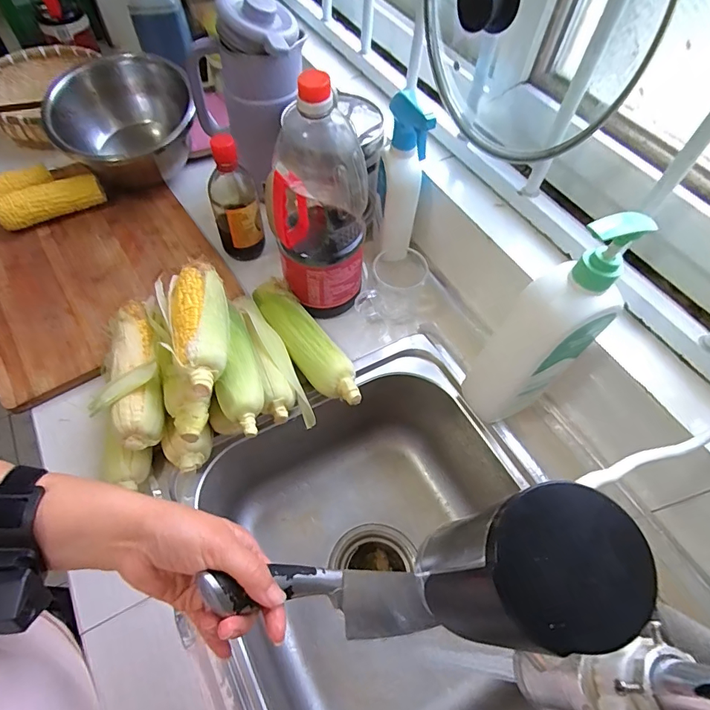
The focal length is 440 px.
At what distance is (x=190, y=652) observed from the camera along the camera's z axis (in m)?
0.416

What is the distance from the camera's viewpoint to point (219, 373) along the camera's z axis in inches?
17.89

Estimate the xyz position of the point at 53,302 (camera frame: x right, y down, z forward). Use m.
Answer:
(-0.439, -0.075, 0.618)

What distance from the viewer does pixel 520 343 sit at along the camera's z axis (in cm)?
45.6

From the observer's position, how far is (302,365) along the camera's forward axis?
54.7 centimetres

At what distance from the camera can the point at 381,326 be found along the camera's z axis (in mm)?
652

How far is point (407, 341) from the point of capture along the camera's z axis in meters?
0.629

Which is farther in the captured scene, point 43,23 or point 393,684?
point 43,23

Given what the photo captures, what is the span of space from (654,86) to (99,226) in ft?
2.446

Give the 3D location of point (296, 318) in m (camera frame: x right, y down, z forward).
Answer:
(-0.078, -0.046, 0.574)

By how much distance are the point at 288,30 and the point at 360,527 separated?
2.290 ft

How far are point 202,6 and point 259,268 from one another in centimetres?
54.1

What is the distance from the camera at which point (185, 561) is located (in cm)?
27.9

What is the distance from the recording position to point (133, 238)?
67.3 centimetres

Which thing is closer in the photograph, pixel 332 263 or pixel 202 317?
pixel 202 317

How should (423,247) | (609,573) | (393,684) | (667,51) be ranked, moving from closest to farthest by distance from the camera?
1. (609,573)
2. (667,51)
3. (393,684)
4. (423,247)

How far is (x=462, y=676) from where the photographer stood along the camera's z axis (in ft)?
1.828

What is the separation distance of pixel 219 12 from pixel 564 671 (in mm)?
746

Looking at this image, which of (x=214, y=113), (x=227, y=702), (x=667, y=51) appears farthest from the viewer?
(x=214, y=113)

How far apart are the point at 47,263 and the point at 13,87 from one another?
0.477 meters

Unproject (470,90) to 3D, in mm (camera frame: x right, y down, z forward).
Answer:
(144, -336, 591)

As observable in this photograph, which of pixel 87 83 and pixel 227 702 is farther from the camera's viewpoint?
pixel 87 83

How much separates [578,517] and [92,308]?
0.651 m
